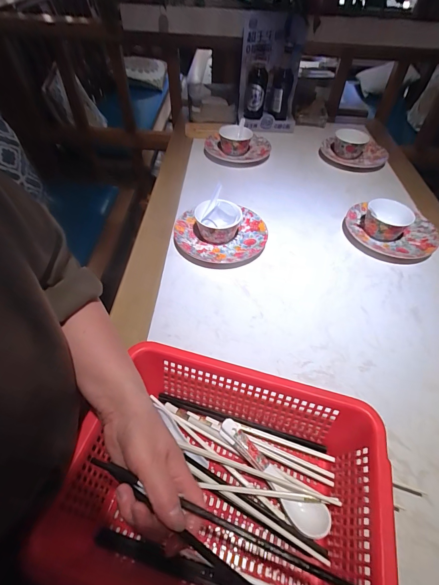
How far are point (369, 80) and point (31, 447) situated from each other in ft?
9.62

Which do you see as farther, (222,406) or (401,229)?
(401,229)

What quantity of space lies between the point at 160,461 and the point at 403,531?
0.33m

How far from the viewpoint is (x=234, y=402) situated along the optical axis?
1.448ft

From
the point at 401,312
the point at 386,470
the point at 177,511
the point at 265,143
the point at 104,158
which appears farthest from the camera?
the point at 104,158

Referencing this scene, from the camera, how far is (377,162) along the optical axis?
3.162 feet

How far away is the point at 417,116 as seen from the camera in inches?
71.58

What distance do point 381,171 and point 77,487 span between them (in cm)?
107.3

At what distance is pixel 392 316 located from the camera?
0.60m

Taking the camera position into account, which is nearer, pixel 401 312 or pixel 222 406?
pixel 222 406

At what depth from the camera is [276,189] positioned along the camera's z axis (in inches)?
37.50

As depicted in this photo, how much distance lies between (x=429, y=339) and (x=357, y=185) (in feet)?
1.77

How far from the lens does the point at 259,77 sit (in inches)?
41.74

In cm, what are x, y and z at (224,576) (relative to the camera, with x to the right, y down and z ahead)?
(0.6, 30.9, 33.8)

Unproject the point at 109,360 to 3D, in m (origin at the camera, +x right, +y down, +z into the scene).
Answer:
(-0.113, 0.070, 0.319)

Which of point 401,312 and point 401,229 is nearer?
point 401,312

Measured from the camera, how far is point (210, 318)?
1.918ft

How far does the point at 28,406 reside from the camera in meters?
0.25

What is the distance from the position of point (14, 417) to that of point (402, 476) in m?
0.47

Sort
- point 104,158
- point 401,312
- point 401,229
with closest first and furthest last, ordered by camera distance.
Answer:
point 401,312 < point 401,229 < point 104,158

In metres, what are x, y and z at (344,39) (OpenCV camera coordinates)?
(0.480, -0.971, 1.192)

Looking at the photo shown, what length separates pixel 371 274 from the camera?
2.191 feet

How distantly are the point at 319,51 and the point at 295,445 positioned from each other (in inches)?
54.01
